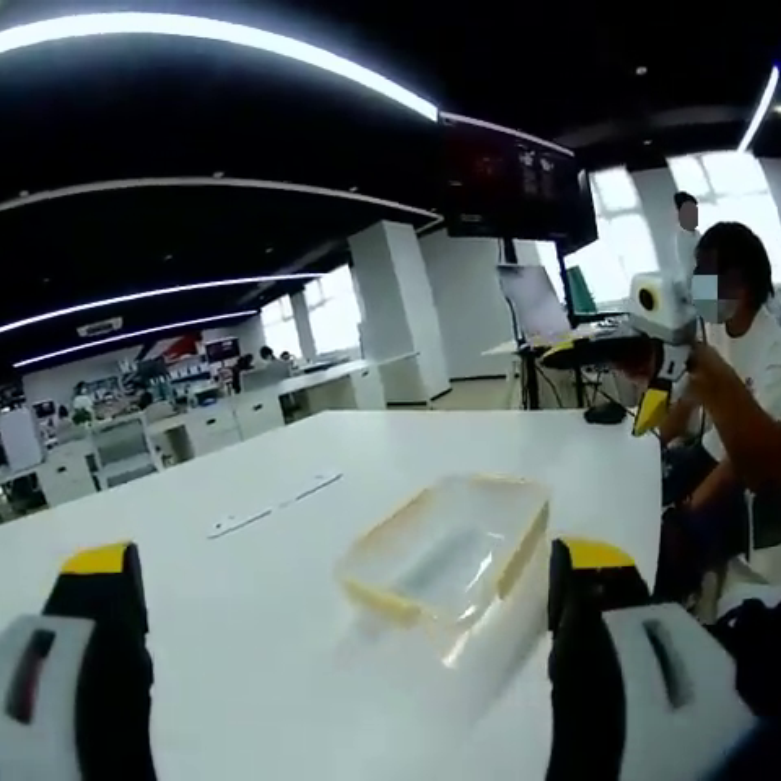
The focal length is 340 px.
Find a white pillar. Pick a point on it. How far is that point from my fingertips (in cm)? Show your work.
Where the fingertips would meet: pixel (337, 521), depth ≈ 12.4 cm
White pillar: pixel (397, 309), depth ≈ 441.8 cm
Ahead = object depth - fingertip depth = 441.8 - 12.4 = 429.4 cm
Right of the fingertips ≈ 71.6 cm
Down from the fingertips ≈ -109.2 cm
Straight-line distance = √(ahead² + right² + down²) = √(429.4² + 71.6² + (-109.2)²) = 448.8 cm
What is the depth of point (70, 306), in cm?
374.8
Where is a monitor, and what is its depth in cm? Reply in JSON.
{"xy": [542, 321], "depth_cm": 88.7}
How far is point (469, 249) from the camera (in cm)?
460.3
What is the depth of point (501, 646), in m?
0.20
